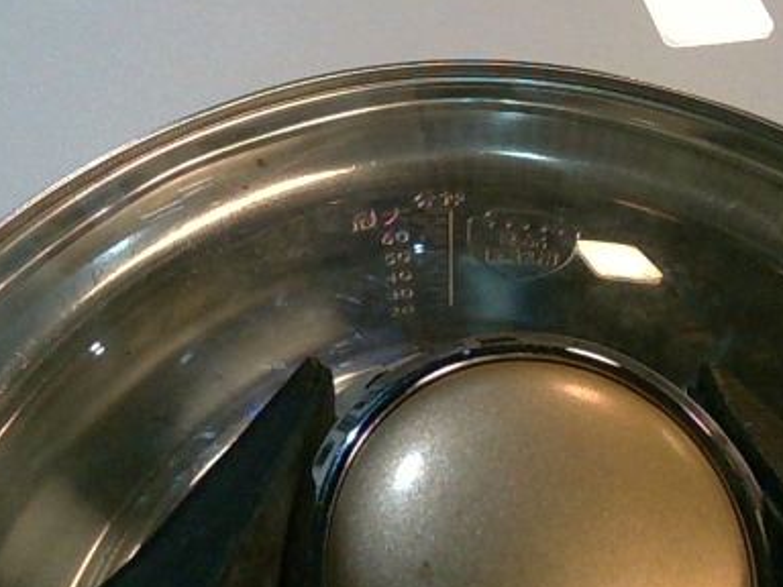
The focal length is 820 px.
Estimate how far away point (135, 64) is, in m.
0.41
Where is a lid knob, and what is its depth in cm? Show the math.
Position in the image: (537, 537)
Edges: (327, 528), (747, 528)
Size in the image = 747 - 327 = 420 px
Actual size: about 3.9 cm
Distance = focal length * actual size / size in the image = 820 * 3.9 / 420 = 7.6 cm
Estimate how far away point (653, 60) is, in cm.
41.1
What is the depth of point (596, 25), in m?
0.43
